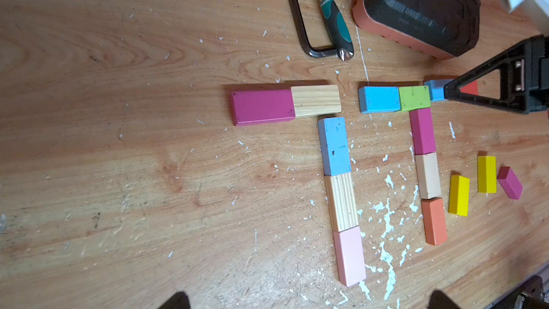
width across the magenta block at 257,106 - 1 inch
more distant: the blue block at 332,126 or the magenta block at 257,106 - the blue block
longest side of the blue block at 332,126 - 2 inches
